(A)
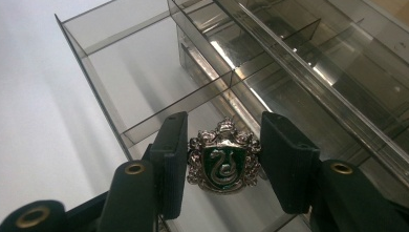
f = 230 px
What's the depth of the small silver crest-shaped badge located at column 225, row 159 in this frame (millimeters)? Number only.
84
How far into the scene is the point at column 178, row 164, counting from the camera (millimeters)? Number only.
71
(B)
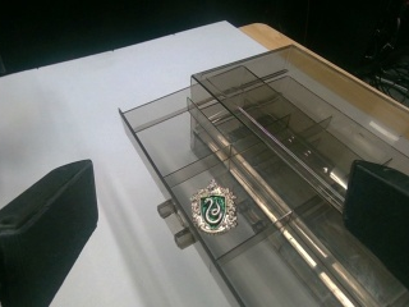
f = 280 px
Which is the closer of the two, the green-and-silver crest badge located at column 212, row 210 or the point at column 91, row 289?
green-and-silver crest badge located at column 212, row 210
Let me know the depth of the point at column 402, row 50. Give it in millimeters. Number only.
1637
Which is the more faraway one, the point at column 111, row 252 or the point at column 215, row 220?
point at column 111, row 252
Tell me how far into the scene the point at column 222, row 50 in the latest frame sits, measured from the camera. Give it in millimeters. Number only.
512
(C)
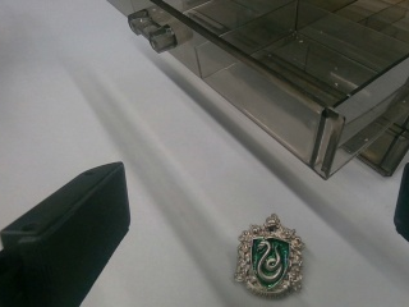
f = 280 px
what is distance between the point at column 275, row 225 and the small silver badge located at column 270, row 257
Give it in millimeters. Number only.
16
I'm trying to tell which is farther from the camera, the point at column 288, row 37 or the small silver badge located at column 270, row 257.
point at column 288, row 37
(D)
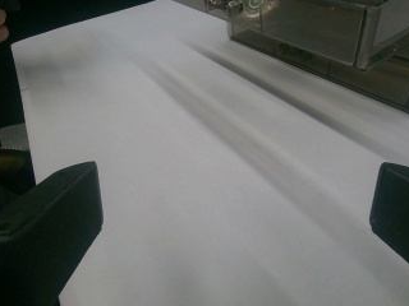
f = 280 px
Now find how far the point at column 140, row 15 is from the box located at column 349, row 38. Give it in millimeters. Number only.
444
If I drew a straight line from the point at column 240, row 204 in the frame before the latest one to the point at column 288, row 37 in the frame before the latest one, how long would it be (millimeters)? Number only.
104
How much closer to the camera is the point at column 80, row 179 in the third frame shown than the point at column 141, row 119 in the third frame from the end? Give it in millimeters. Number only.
168
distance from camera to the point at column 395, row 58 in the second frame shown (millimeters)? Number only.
1651
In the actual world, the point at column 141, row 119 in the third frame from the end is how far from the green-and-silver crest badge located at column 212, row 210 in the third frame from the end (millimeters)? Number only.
107
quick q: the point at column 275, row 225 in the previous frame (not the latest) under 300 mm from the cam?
yes
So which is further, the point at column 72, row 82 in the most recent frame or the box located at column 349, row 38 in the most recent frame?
point at column 72, row 82 in the most recent frame
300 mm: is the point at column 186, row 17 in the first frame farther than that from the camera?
no
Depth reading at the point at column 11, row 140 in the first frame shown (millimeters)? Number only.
190
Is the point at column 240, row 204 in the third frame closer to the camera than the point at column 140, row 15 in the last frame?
yes
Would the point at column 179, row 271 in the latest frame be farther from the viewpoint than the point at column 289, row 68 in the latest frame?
no
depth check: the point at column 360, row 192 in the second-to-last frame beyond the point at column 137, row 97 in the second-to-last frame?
no
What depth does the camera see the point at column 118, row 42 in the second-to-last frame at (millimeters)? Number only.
318
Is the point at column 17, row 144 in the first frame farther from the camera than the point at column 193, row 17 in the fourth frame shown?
no
